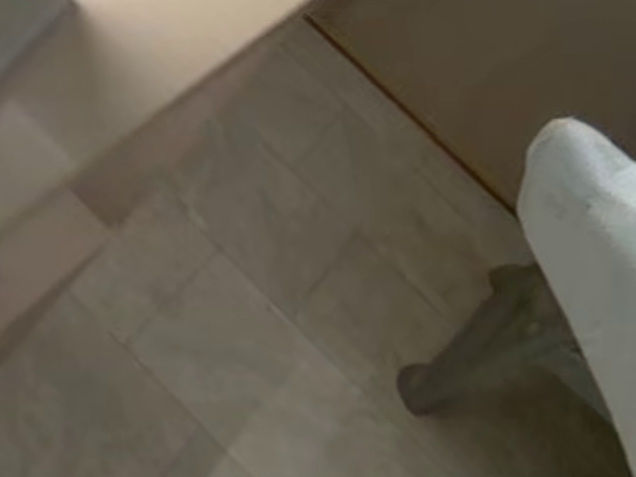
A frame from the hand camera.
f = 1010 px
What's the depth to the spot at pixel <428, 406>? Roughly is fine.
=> 187 centimeters
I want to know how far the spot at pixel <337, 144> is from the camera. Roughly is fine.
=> 211 centimeters
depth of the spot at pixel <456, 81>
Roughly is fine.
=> 215 centimeters
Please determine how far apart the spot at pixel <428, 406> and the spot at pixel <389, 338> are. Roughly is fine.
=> 14 centimeters
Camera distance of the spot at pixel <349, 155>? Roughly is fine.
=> 212 centimeters
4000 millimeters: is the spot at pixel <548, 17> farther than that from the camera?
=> no
